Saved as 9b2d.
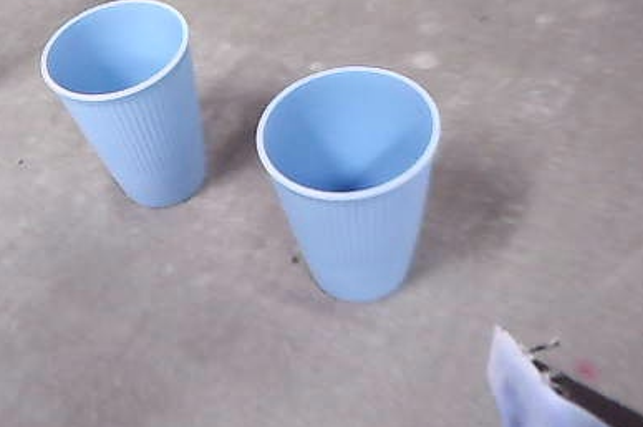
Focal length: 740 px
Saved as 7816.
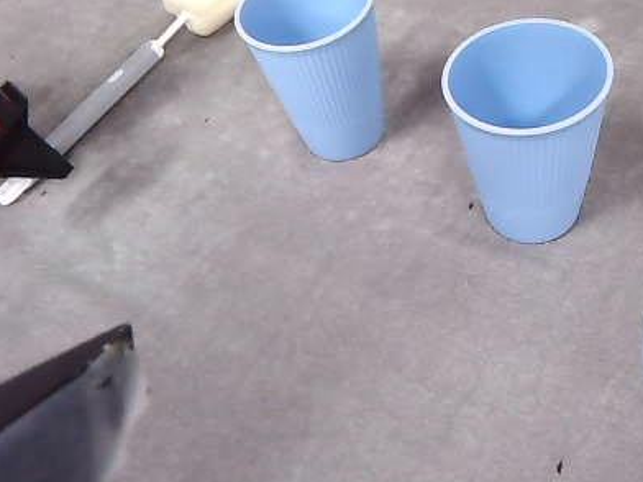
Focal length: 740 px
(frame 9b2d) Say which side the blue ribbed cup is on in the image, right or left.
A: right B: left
B: left
